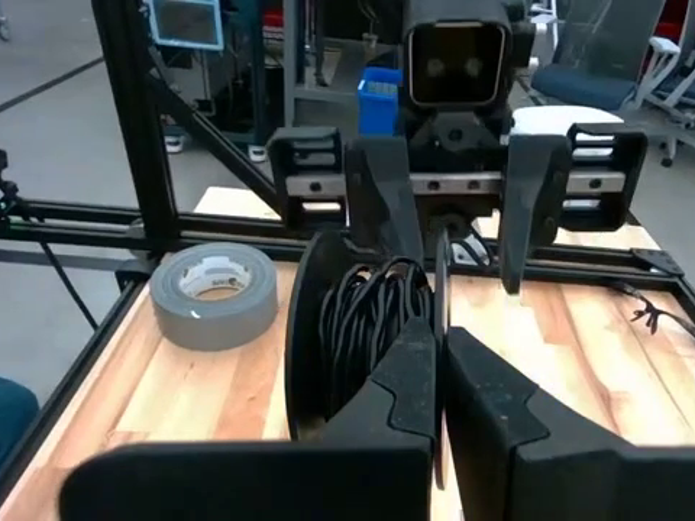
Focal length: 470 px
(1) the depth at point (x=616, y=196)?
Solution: 0.227 m.
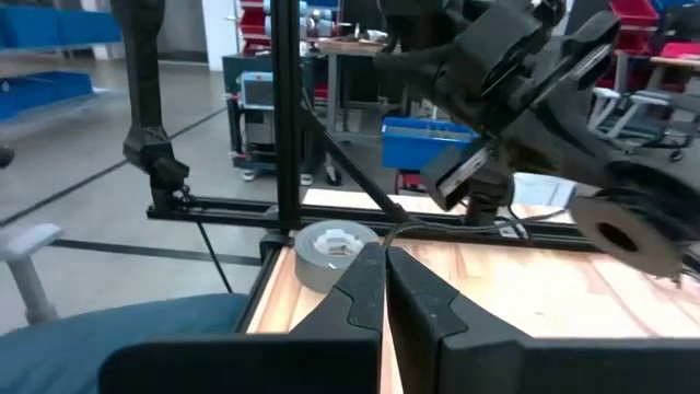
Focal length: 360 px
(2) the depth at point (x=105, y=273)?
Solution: 1.648 m.
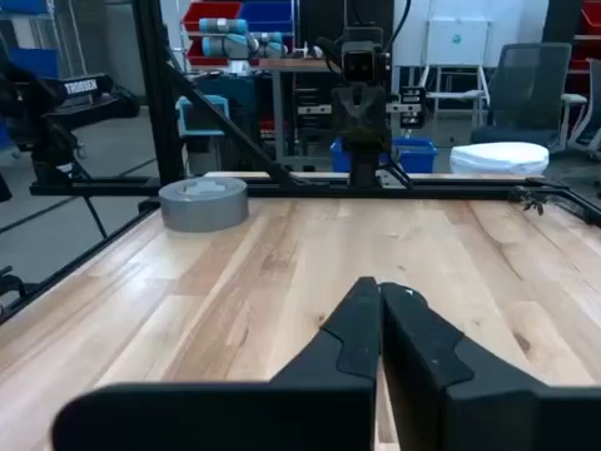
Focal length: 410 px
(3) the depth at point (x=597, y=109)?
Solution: 2.914 m.
